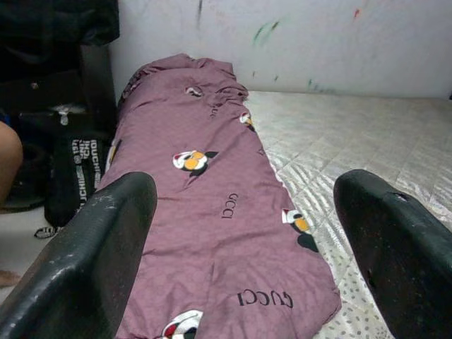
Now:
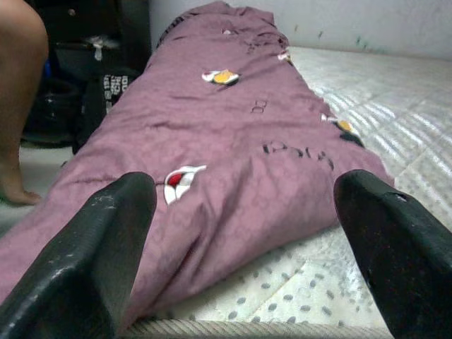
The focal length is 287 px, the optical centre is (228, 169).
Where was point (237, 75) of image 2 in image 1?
[206, 158]
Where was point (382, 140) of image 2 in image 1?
[331, 229]
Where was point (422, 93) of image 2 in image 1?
[364, 154]
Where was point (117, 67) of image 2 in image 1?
[85, 131]
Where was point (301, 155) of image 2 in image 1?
[268, 302]
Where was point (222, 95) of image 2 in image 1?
[194, 191]
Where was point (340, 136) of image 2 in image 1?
[298, 240]
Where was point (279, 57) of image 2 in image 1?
[241, 120]
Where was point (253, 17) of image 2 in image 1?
[213, 69]
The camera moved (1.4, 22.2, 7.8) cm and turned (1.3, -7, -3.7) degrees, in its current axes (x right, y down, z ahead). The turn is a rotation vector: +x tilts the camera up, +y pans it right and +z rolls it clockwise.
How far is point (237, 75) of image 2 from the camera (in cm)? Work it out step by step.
Same point in image 1: (206, 158)
Lens distortion: small
Without the rotation = (206, 158) rotated by (-1.3, 7, 3.7) degrees = (242, 164)
Disparity in y = 164 - 75 = 89 px
Pixels from centre = 164 - 169 = -5 px
Depth = (focal length * move down - pixels from centre * move ahead) / disparity = (287 * 22.2 - (-5) * 7.8) / 89 = (6371.4 - (-39)) / 89 = 6410.4 / 89 = 72.0 cm
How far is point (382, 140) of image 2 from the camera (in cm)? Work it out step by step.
Same point in image 1: (331, 229)
Lens distortion: small
Without the rotation = (331, 229) rotated by (-1.3, 7, 3.7) degrees = (369, 247)
Disparity in y = 247 - 140 = 107 px
Pixels from centre = 247 - 169 = 78 px
Depth = (focal length * move down - pixels from centre * move ahead) / disparity = (287 * 22.2 - 78 * 7.8) / 107 = (6371.4 - 608.4) / 107 = 5763 / 107 = 53.9 cm
